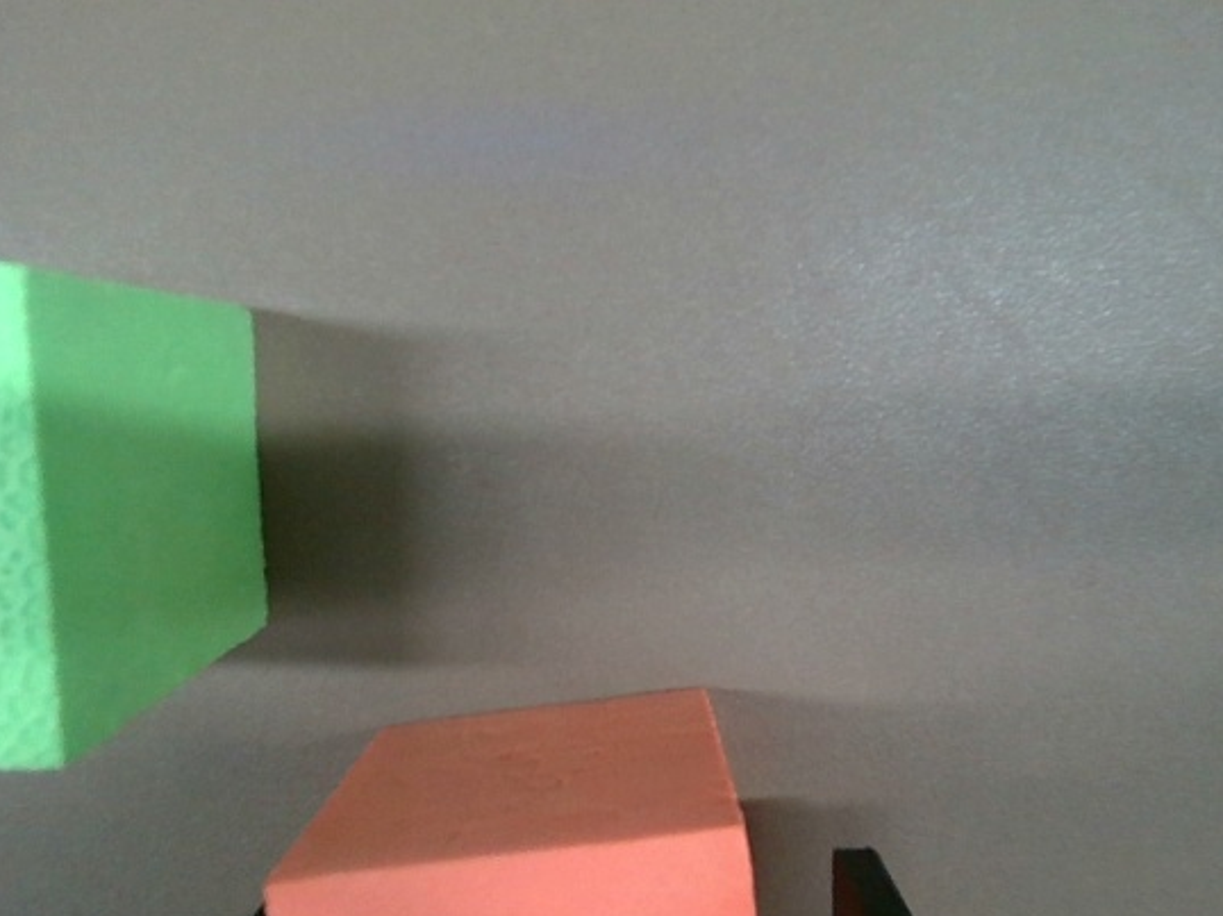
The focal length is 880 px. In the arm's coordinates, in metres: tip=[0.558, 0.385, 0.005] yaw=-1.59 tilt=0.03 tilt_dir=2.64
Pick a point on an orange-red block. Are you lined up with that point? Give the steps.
Orange-red block: at (523, 873)
Where the gripper would land: (593, 867)
Error right in the image ~ -0.005 m
Error up in the image ~ 0.027 m
Image right, in the arm's axes = (cos(yaw), sin(yaw)) = (cos(-1.59), sin(-1.59)) = (-0.019, -1.000)
Image up, in the arm's axes = (-sin(yaw), cos(yaw)) = (1.000, -0.019)
Move = error right * image right + error up * image up = -0.005 * (-0.019, -1.000) + 0.027 * (1.000, -0.019) = (0.027, 0.004) m
New position = tip + move = (0.558, 0.385) + (0.027, 0.004) = (0.585, 0.389) m
Distance to move = sqrt(0.027**2 + 0.004**2) = 0.027 m
Lined up (within 0.02 m)? 0.027 >= 0.02, so no
